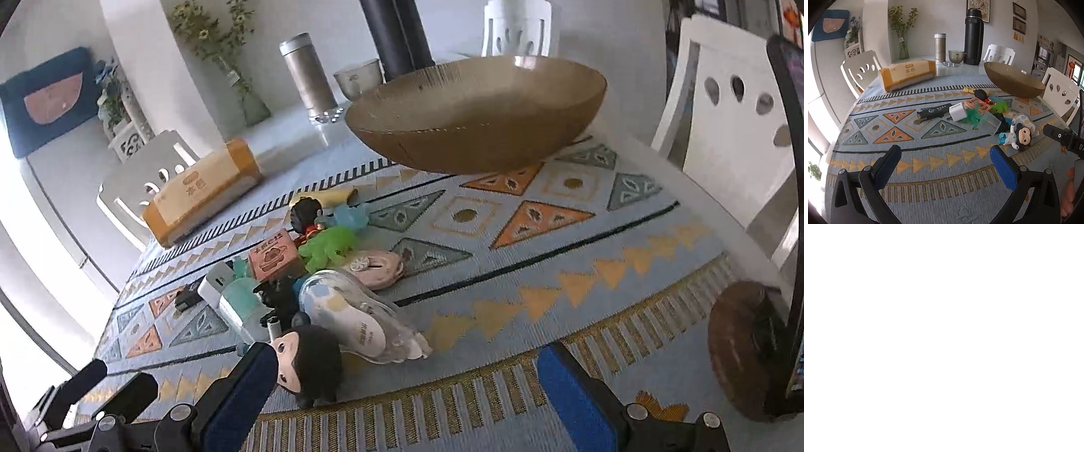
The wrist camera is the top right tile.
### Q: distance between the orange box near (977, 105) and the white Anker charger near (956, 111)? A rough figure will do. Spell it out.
sixty-two millimetres

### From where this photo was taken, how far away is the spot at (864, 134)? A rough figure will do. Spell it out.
one hundred eighty-two millimetres

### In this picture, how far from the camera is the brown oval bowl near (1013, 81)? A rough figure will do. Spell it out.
two hundred forty millimetres

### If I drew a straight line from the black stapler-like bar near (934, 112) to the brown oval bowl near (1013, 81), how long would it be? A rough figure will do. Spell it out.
two hundred thirty-one millimetres

